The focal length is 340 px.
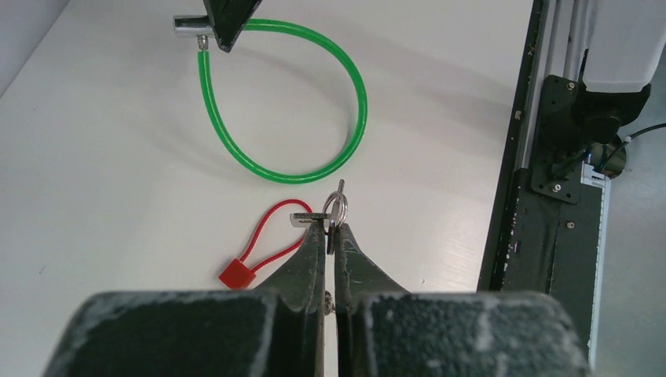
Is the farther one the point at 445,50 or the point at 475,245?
the point at 445,50

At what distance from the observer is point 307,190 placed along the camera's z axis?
18.02 inches

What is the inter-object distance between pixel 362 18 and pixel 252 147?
0.915 feet

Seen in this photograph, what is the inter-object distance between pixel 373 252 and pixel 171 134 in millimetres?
322

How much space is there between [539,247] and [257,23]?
460 mm

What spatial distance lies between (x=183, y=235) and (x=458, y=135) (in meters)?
0.41

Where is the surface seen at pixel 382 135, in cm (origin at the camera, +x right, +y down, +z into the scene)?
(6.9, -7.8, 48.7)

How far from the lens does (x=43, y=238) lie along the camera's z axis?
1.384 feet

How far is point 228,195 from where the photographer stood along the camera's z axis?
45.0cm

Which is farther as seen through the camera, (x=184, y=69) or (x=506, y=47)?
(x=506, y=47)

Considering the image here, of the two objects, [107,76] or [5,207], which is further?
[107,76]

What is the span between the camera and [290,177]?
45.1 centimetres

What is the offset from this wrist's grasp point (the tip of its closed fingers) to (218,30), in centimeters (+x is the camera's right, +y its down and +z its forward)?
(-11.9, -18.4, 19.9)

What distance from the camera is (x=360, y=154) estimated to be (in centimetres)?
47.7

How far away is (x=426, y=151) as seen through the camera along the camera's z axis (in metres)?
0.48

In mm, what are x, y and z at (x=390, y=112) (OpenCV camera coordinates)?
(83, -114, 497)

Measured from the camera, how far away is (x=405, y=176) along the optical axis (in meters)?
0.47

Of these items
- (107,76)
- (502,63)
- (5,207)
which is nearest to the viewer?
(5,207)

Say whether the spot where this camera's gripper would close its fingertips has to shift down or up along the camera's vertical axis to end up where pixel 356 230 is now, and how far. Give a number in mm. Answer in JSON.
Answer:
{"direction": "down", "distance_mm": 36}

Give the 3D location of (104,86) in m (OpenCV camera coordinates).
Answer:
(-0.333, -0.150, 0.485)

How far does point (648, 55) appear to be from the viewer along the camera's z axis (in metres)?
0.32

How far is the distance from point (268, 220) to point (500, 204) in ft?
1.06

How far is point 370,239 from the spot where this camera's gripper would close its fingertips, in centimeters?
30.2

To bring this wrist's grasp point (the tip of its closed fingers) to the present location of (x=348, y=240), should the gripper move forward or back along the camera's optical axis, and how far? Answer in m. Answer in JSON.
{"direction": "back", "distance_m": 0.032}

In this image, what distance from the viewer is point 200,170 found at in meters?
0.46

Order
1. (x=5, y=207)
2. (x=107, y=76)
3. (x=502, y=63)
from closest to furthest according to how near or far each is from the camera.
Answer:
1. (x=5, y=207)
2. (x=107, y=76)
3. (x=502, y=63)

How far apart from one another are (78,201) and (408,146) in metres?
0.45
